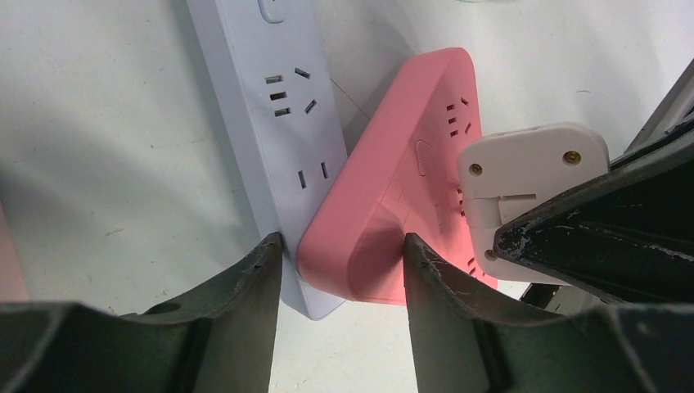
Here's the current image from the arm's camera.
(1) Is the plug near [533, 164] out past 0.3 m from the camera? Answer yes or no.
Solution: No
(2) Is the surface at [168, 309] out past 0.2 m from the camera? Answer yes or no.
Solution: No
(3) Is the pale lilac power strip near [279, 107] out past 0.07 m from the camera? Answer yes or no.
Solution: Yes
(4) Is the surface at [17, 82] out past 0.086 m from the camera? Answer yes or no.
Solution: Yes
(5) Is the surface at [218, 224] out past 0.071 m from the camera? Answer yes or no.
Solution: Yes
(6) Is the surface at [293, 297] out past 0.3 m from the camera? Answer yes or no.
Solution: No
